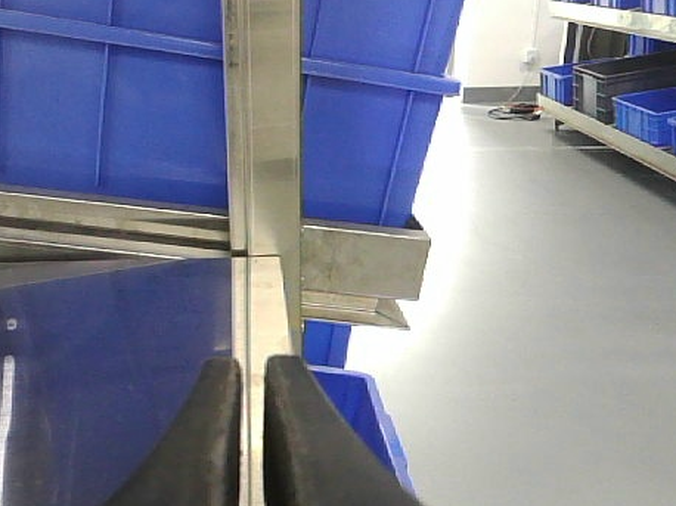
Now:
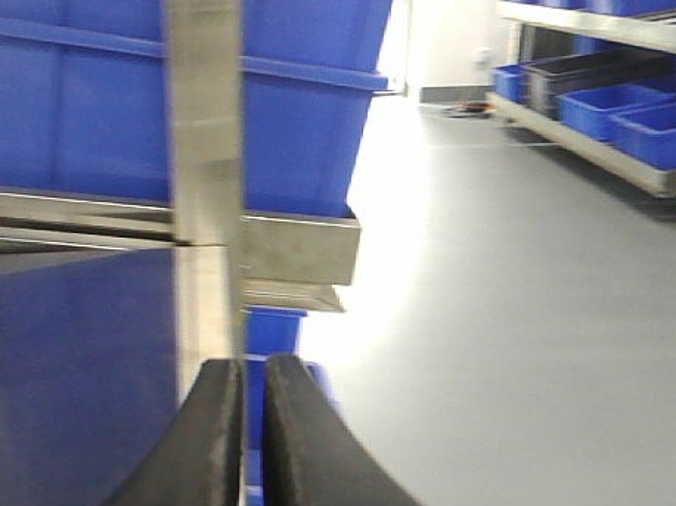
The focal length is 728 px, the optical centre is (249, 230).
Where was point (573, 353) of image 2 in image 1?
[629, 366]
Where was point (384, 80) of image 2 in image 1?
[456, 84]
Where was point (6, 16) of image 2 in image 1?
[58, 16]
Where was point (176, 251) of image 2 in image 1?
[231, 261]
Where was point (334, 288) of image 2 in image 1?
[397, 303]
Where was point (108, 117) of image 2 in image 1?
[159, 120]
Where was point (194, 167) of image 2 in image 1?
[251, 173]
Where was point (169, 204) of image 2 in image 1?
[224, 211]
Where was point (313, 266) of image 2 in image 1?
[375, 279]
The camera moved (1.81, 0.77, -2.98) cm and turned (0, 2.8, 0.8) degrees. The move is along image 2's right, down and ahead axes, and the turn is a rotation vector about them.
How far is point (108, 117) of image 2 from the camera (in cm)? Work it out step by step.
In image 1: (159, 120)
Lens distortion: small
With the camera's turn undone = (159, 120) rotated by (0, -2.8, -0.8) degrees = (121, 121)
Disparity in x = 121 - 108 = 13 px
Pixels from centre = 121 - 249 = -128 px
Depth = (focal length * move right - pixels from centre * move ahead) / disparity = (728 * 1.81 - (-128) * (-2.98)) / 13 = (1317.68 - 381.44) / 13 = 936.24 / 13 = 72.0 cm
